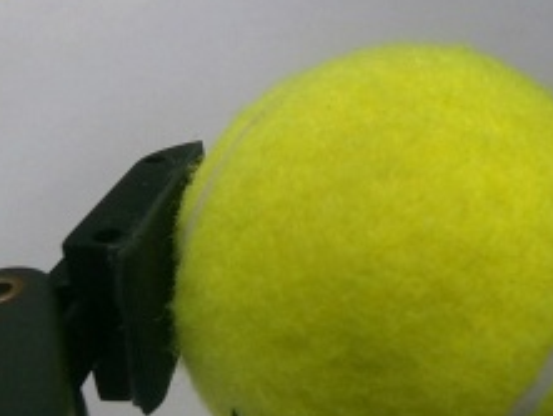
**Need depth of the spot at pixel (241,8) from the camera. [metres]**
Around 0.333 metres.

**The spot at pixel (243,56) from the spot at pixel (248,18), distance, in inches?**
Around 1.3 inches.

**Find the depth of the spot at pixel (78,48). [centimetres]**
Around 30.7 centimetres.

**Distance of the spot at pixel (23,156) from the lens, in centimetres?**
Around 26.5 centimetres.

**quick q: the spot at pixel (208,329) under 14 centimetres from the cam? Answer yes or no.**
Yes.

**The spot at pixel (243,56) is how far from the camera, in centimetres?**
Around 31.0 centimetres.

